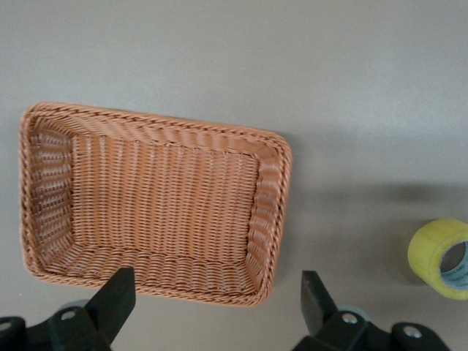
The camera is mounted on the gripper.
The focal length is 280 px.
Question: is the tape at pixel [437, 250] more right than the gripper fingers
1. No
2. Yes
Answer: 2

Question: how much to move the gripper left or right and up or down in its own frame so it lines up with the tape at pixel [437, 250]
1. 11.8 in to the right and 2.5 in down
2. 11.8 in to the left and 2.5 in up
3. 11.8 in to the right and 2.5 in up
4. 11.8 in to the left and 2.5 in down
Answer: 1

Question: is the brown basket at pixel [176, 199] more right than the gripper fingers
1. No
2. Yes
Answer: 1

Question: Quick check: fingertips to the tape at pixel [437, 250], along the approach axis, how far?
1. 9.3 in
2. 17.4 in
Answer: 1

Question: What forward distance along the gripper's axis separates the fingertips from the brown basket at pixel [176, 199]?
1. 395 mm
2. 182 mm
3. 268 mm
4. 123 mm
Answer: 3

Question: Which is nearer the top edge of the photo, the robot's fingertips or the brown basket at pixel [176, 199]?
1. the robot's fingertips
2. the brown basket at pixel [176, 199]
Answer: 2

